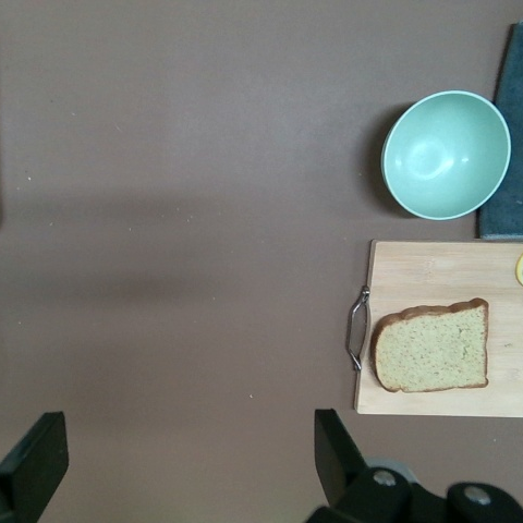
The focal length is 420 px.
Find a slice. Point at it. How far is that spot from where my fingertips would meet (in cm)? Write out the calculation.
Where the fingertips would meet: at (191, 416), depth ~ 16.4 cm
Slice: at (428, 349), depth ~ 52.5 cm
Forward = object depth - fingertip depth = 52.5 - 16.4 = 36.1 cm
Right of the fingertips ~ 27.3 cm
Down from the fingertips ~ 4.8 cm
Straight-line distance = sqrt(forward**2 + right**2 + down**2) = sqrt(36.1**2 + 27.3**2 + 4.8**2) = 45.5 cm
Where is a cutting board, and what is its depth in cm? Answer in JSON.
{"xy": [411, 272], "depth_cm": 51.9}
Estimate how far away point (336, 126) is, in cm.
48.9
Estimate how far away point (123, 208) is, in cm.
51.7
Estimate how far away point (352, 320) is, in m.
0.544
